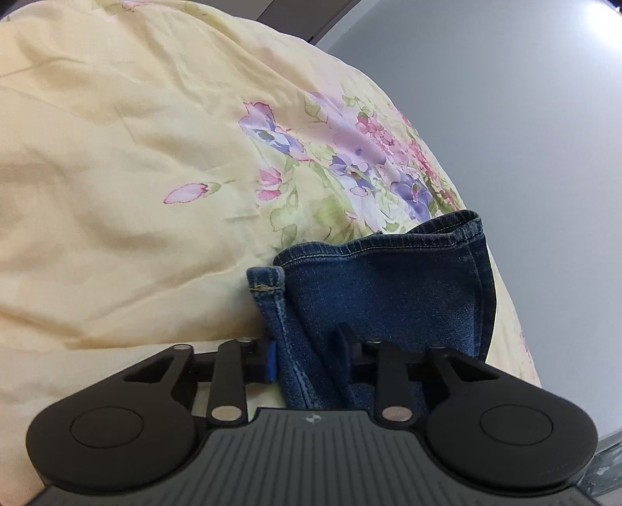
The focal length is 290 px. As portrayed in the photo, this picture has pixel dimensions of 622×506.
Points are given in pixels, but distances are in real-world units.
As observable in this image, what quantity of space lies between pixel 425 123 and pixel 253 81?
72.11 inches

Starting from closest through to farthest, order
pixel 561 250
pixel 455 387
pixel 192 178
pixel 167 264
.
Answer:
pixel 455 387 → pixel 167 264 → pixel 192 178 → pixel 561 250

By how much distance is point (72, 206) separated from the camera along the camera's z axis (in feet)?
0.326

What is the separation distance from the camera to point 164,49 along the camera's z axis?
0.536 feet

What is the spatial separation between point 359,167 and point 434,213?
0.592 ft

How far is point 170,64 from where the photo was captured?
0.553ft

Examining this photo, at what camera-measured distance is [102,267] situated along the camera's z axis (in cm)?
10.7

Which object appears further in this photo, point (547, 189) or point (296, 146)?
point (547, 189)

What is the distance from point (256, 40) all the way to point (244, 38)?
0.058ft

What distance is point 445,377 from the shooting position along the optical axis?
0.074 metres

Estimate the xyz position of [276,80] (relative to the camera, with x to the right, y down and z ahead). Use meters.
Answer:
(-0.035, -0.177, 0.245)

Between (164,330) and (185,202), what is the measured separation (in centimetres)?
7.0

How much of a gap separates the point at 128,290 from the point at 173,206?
5.1cm

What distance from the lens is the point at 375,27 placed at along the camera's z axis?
173.9 cm

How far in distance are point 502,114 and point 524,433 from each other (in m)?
1.937

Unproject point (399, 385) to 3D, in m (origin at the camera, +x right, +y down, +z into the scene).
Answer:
(0.024, 0.035, 0.073)

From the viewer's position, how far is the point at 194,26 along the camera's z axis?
181mm

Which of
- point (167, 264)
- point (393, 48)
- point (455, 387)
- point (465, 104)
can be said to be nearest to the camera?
point (455, 387)

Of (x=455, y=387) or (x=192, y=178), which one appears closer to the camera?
(x=455, y=387)

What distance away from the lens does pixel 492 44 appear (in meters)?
1.220

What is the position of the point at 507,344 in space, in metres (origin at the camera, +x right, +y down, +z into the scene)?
(0.382, 0.165, 0.457)

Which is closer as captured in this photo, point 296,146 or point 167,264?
point 167,264

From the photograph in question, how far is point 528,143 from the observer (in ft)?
4.114
